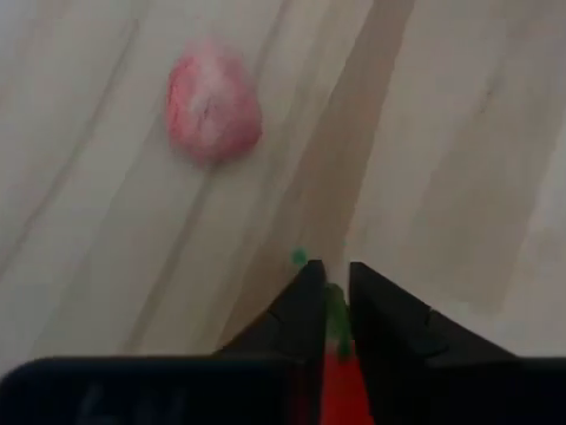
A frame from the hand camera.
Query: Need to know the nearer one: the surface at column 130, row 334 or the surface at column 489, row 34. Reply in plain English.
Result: It looks like the surface at column 130, row 334 is nearer.
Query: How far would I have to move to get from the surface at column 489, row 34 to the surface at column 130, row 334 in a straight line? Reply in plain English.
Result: Looks like 176mm.
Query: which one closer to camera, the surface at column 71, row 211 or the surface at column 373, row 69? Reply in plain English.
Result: The surface at column 71, row 211 is closest.
